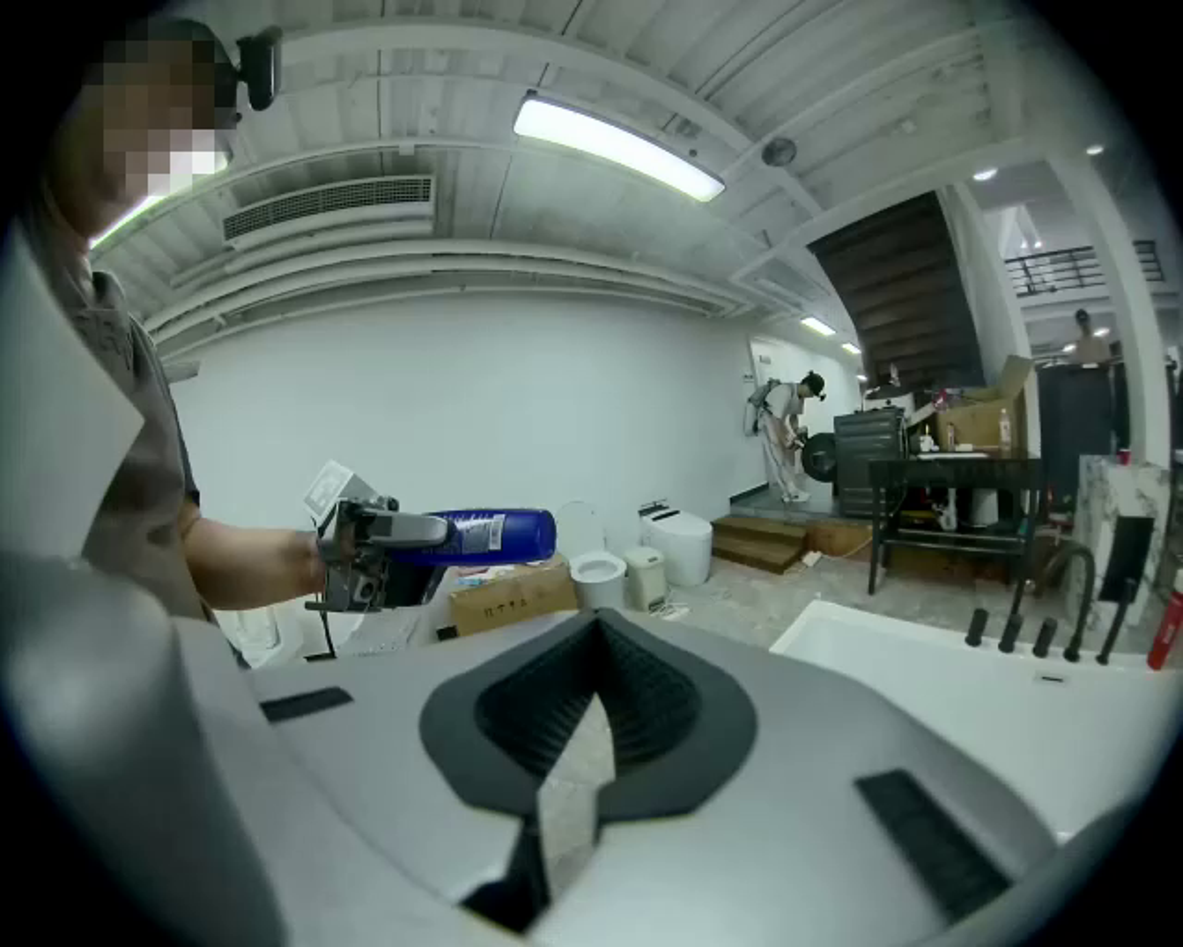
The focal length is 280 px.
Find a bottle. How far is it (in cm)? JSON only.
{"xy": [483, 537], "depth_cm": 22.5}
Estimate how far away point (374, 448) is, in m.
1.571
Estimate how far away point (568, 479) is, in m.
2.169
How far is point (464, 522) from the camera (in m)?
0.236
